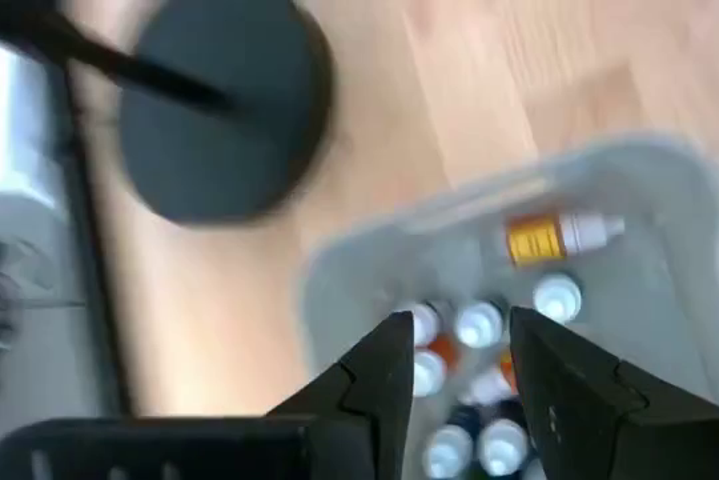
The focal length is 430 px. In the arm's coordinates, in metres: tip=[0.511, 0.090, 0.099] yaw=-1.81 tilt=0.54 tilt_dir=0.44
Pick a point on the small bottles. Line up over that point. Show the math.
Small bottles: at (481, 322)
Where the gripper would land: (512, 299)
Error right in the image ≈ -0.012 m
Error up in the image ≈ -0.009 m
Image right, in the arm's axes = (cos(yaw), sin(yaw)) = (cos(-1.81), sin(-1.81)) = (-0.237, -0.972)
Image up, in the arm's axes = (-sin(yaw), cos(yaw)) = (0.972, -0.237)
Move = error right × image right + error up × image up = -0.012 × (-0.237, -0.972) + (-0.009) × (0.972, -0.237) = (-0.006, 0.014) m
Goal = tip + move = (0.511, 0.090) + (-0.006, 0.014) = (0.505, 0.104) m
Length of the move = √((-0.006)² + 0.014²) = 0.015 m
Lined up before moving (within 0.02 m)? 0.015 < 0.02, so yes
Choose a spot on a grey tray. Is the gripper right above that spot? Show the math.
Grey tray: at (662, 180)
Where the gripper would land: (512, 299)
Error right in the image ≈ 0.060 m
Error up in the image ≈ 0.049 m
Image right, in the arm's axes = (cos(yaw), sin(yaw)) = (cos(-1.81), sin(-1.81)) = (-0.237, -0.972)
Image up, in the arm's axes = (-sin(yaw), cos(yaw)) = (0.972, -0.237)
Move = error right × image right + error up × image up = 0.060 × (-0.237, -0.972) + 0.049 × (0.972, -0.237) = (0.033, -0.070) m
Goal = tip + move = (0.511, 0.090) + (0.033, -0.070) = (0.544, 0.020) m
Length of the move = √(0.033² + (-0.070)²) = 0.077 m
Lined up (within 0.02 m)? 0.077 ≥ 0.02, so no
